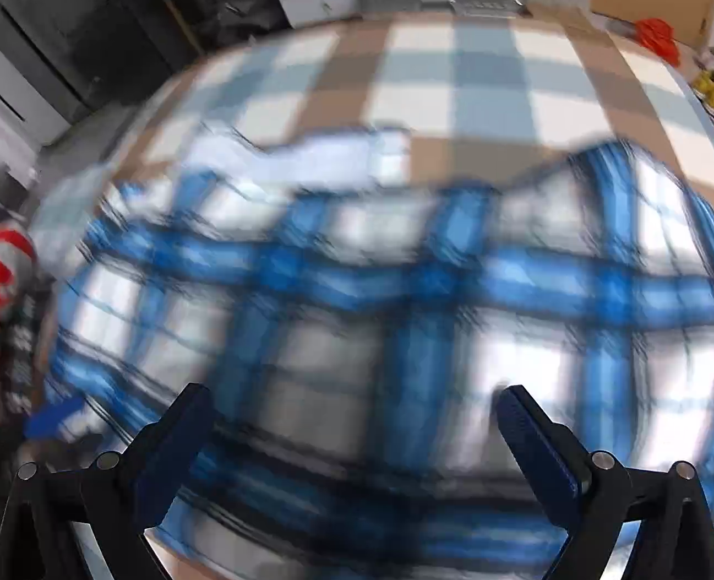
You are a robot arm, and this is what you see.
> Depth estimate for point (532, 145), please. Report lengths in millimeters.
183 millimetres.
> Is point (354, 80) nearer to the point the photo was taken from than point (178, 31)? Write 1 for yes and 0 for no.
1
> Report the depth value at point (246, 130). Report lengths in millimeters.
261 millimetres.
> What is the distance between the camera and point (605, 134), in millimeters?
171 millimetres.
> In the actual world, point (306, 119) is how far from point (178, 31), in millimeters?
1579 millimetres.
> For point (306, 119) and point (375, 174), which is farther from the camera?
Point (306, 119).
